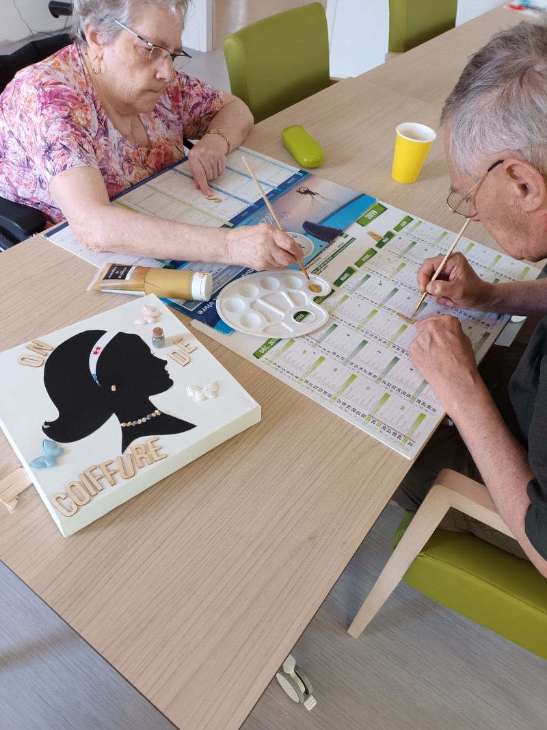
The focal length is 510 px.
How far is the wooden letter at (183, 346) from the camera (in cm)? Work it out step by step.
Edge pixels: (175, 339), (194, 351)
Actual size ≈ 3.7 cm
Apparent size = sqrt((194 - 175)^2 + (351 - 339)^2) = 22 px
Distance = focal length * actual size / apparent size = 510 * 3.7 / 22 = 85.8 cm
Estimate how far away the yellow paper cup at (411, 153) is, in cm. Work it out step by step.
Edge pixels: (416, 123), (410, 183)
Actual size ≈ 15.6 cm
Apparent size = sqrt((416 - 410)^2 + (183 - 123)^2) = 60 px
Distance = focal length * actual size / apparent size = 510 * 15.6 / 60 = 132.6 cm
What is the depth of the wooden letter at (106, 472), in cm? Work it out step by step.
Edge pixels: (103, 462), (115, 484)
Actual size ≈ 3.2 cm
Apparent size = sqrt((115 - 103)^2 + (484 - 462)^2) = 25 px
Distance = focal length * actual size / apparent size = 510 * 3.2 / 25 = 65.3 cm
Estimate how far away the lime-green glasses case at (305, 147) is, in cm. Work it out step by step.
Edge pixels: (286, 127), (319, 167)
Actual size ≈ 13.7 cm
Apparent size = sqrt((319 - 286)^2 + (167 - 127)^2) = 52 px
Distance = focal length * actual size / apparent size = 510 * 13.7 / 52 = 134.4 cm
